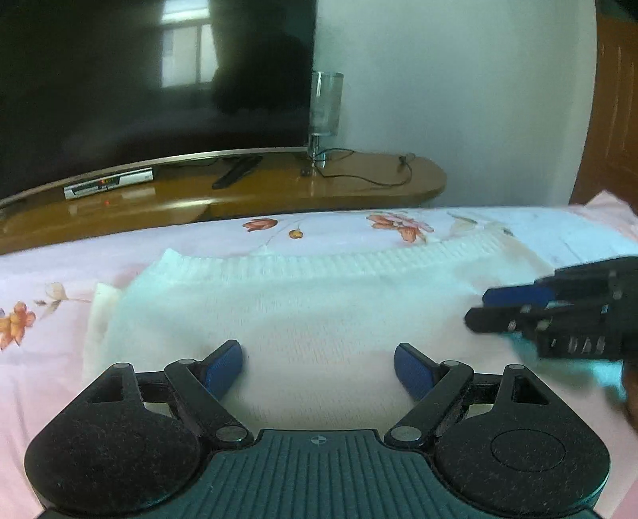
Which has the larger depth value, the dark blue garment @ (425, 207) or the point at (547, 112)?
not in frame
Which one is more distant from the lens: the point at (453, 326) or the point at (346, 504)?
point at (453, 326)
